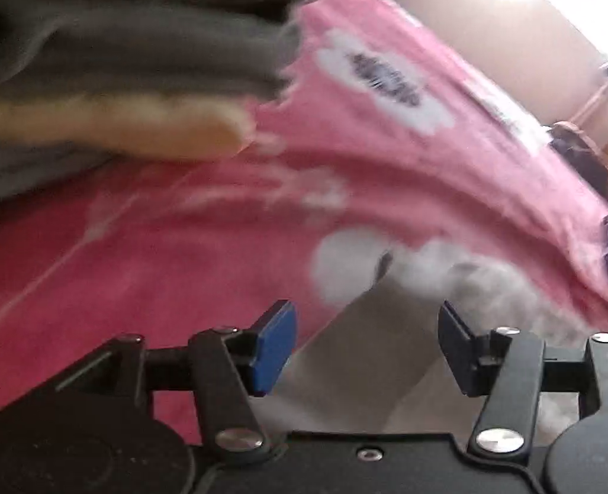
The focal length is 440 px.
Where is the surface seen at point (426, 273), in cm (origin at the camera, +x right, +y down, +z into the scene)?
(8.9, 2.0, 31.3)

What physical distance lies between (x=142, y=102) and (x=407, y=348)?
0.204 meters

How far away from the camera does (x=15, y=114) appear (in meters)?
0.145

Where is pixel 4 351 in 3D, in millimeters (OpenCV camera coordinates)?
(-121, 43, 142)

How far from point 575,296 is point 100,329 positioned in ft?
1.554

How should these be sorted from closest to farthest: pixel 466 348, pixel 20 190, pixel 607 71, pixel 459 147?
1. pixel 466 348
2. pixel 20 190
3. pixel 459 147
4. pixel 607 71

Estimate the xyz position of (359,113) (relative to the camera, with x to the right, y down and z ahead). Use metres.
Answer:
(0.056, -0.139, 0.441)

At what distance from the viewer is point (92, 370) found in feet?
0.288

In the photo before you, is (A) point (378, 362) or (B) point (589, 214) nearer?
(A) point (378, 362)

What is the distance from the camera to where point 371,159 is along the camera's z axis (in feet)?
1.180

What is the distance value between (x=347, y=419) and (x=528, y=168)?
0.603 meters

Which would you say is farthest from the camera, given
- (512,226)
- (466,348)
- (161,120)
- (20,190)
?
(512,226)

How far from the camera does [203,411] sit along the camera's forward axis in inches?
2.87

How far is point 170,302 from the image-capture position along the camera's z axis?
8.04 inches

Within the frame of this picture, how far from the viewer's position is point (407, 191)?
0.376 m

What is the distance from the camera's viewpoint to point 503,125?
2.415 ft

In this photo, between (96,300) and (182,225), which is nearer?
(96,300)

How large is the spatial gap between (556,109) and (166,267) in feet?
11.566

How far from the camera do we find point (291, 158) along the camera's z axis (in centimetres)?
31.8

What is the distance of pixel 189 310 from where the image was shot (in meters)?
0.207

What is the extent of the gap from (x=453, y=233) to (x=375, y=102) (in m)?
0.194

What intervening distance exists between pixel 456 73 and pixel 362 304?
690mm

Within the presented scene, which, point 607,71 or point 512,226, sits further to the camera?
point 607,71
